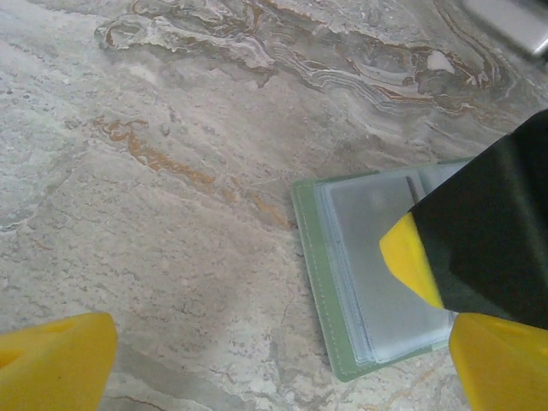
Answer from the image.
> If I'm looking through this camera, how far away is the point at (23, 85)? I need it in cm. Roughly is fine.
around 18cm
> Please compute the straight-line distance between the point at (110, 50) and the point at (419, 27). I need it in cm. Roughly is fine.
around 21cm
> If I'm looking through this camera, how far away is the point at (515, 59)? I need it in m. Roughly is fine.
around 0.26m
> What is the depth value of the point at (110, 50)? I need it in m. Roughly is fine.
around 0.19m
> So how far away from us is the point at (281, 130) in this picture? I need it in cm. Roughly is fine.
around 20cm
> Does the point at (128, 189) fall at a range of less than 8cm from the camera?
no
